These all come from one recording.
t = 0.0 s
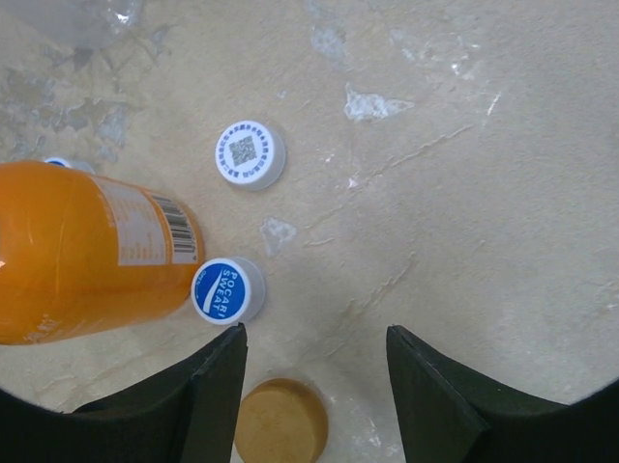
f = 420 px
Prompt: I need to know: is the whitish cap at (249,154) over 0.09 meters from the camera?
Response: yes

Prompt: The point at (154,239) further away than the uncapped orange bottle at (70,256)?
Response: yes

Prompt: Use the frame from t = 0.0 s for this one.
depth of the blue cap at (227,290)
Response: approximately 0.182 meters

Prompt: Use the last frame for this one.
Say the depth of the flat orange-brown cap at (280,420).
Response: approximately 0.175 meters

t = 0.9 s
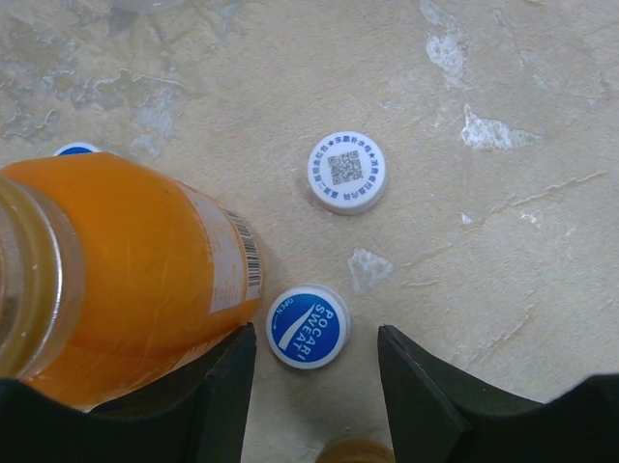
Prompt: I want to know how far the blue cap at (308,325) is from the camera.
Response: approximately 0.149 meters

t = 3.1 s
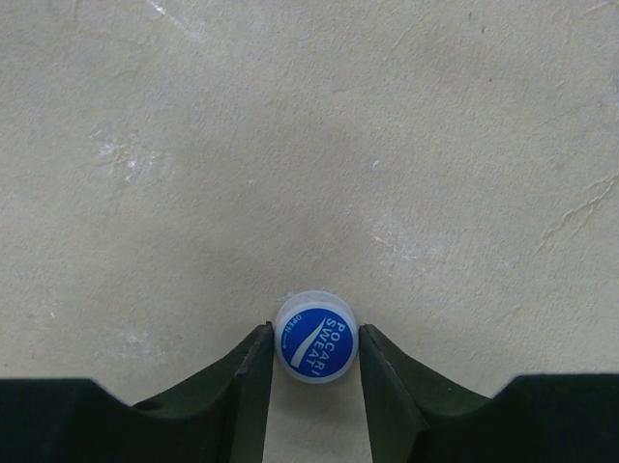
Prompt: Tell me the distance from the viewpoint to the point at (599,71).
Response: approximately 0.152 meters

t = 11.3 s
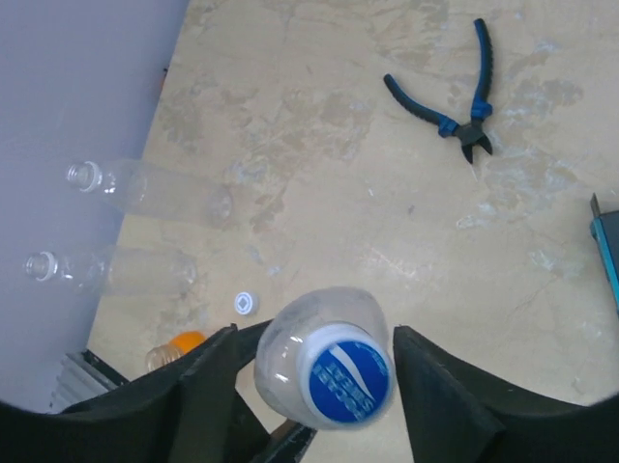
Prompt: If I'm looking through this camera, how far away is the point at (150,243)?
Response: approximately 0.672 meters

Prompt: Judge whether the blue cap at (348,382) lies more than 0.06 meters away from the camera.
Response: yes

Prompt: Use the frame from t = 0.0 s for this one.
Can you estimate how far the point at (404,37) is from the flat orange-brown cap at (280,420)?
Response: approximately 0.173 meters

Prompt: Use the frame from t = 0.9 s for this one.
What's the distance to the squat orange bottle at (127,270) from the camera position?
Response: approximately 0.089 meters

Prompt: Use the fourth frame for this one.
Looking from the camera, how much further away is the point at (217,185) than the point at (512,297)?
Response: approximately 0.182 meters

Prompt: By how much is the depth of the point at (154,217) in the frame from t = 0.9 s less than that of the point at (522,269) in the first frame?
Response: 0.061 meters

